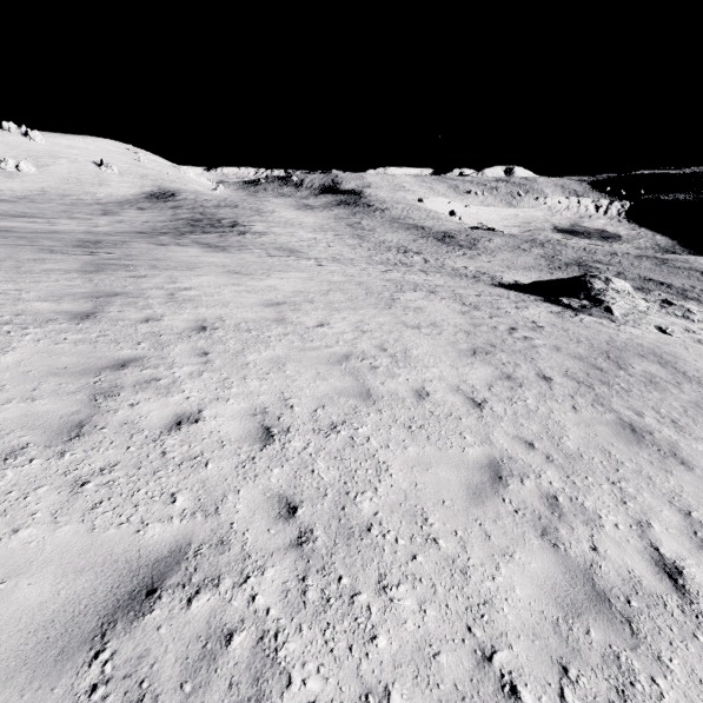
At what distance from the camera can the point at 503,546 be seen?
12.8 feet

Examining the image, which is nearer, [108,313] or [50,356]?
[50,356]

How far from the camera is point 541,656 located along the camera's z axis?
115 inches

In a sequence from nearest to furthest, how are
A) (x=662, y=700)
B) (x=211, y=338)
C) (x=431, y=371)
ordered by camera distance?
(x=662, y=700)
(x=211, y=338)
(x=431, y=371)

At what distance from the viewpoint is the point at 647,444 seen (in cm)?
685

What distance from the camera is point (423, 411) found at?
6.50 meters

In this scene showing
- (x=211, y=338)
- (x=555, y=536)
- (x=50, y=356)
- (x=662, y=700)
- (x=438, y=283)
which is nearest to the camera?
(x=662, y=700)

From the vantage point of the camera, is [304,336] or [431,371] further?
[304,336]

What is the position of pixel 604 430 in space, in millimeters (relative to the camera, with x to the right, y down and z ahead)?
(4812, 1501, 7114)

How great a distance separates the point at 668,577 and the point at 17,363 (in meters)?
8.63

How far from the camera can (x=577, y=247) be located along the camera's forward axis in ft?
206

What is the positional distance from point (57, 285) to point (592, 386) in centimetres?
1326

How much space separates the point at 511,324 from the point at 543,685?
14.0m

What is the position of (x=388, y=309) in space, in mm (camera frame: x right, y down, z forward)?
(1336, -1544, 13810)

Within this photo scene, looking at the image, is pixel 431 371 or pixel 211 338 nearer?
pixel 211 338

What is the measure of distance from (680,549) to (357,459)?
3.93 metres

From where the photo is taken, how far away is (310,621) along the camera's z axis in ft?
9.30

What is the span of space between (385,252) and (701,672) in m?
45.8

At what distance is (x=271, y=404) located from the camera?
5.77 metres

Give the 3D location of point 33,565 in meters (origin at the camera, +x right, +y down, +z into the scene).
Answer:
(-2.43, 1.64, 2.84)

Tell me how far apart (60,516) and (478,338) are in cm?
1114

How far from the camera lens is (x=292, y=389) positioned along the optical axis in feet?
20.9

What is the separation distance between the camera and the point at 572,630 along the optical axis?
3.16 meters
